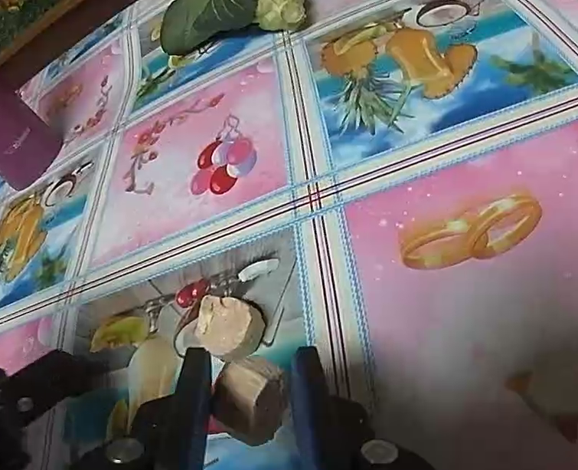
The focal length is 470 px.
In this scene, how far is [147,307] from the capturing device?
0.205 metres

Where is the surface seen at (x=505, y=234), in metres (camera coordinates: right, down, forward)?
(0.075, -0.001, 0.151)

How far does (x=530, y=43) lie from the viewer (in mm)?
198

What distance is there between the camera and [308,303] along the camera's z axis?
170 mm

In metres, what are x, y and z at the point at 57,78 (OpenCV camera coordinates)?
(-0.247, -0.171, 0.446)

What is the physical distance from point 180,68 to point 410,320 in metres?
0.283

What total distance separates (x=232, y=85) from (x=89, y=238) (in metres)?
0.132

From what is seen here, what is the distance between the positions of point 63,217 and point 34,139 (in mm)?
102

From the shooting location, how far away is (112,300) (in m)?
0.219

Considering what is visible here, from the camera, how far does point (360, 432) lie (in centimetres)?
8.7

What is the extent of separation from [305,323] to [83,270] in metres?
0.147

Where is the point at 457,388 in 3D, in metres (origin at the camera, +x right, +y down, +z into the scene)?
(0.051, 0.045, 0.130)

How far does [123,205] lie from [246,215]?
0.095 metres

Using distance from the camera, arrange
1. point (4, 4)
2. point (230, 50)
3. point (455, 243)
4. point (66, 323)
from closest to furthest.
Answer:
1. point (455, 243)
2. point (66, 323)
3. point (230, 50)
4. point (4, 4)

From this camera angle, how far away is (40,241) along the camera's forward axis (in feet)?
0.958

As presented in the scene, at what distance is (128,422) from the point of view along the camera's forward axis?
0.569ft

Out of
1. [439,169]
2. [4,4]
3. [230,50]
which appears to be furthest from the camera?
[4,4]

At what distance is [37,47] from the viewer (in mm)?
1113

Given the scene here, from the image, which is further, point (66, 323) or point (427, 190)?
point (66, 323)

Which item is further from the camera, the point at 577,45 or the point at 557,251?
the point at 577,45

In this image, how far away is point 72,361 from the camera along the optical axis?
17.1cm

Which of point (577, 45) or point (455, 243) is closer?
point (455, 243)

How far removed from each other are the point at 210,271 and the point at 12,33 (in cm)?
133.1
